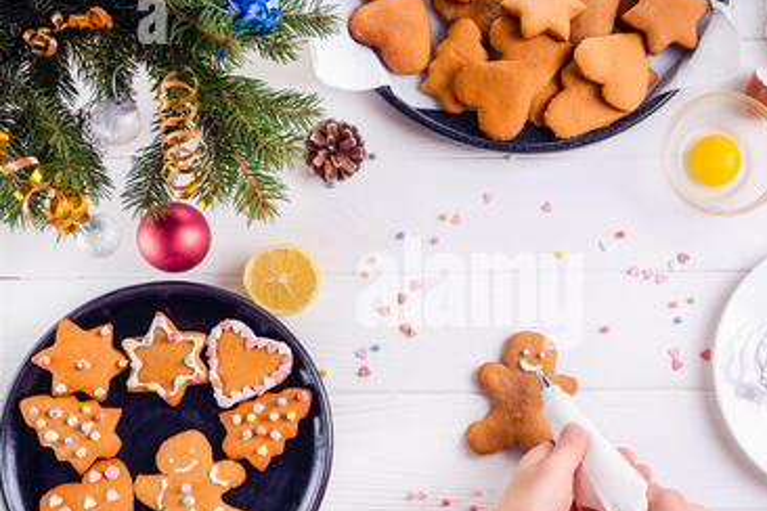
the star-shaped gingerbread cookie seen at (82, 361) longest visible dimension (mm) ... 69
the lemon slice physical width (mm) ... 57
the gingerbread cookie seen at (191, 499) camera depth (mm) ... 884
